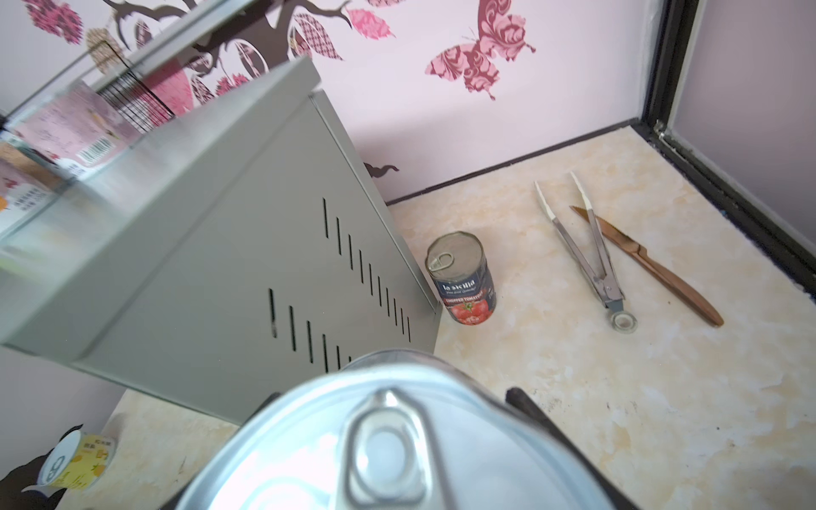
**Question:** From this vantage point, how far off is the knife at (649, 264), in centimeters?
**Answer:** 35.4 cm.

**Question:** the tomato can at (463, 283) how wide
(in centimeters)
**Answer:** 6.9 cm.

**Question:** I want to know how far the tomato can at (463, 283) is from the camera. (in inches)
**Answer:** 13.2 in.

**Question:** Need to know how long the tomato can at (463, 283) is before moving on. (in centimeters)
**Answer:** 12.4 cm.

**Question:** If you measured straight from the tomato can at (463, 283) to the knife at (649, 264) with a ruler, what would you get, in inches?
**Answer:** 9.3 in.

